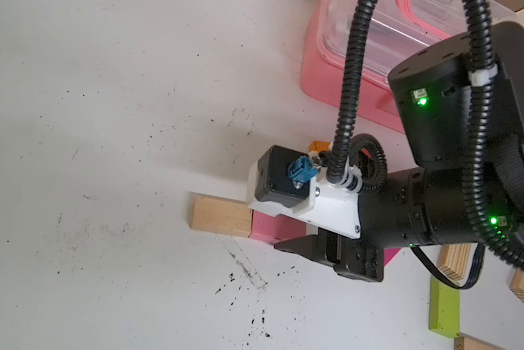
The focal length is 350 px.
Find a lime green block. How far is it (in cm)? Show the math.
Pixel: (444, 298)
Edges: (443, 335), (446, 286)
Span in the image = √((446 − 443)² + (335 − 286)²) = 49 px
Actual span ≈ 5.2 cm
Depth = focal length × actual span ÷ span in the image = 350 × 5.2 ÷ 49 = 37.1 cm
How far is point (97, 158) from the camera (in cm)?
33.7
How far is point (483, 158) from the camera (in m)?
0.194
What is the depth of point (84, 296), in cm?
29.3
